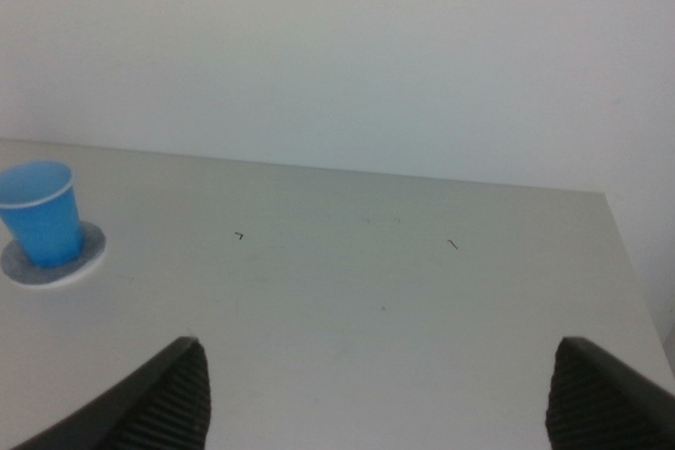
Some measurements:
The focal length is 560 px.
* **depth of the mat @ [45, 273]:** 49.3 centimeters
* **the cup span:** 9.0 centimeters
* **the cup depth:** 46.2 centimeters
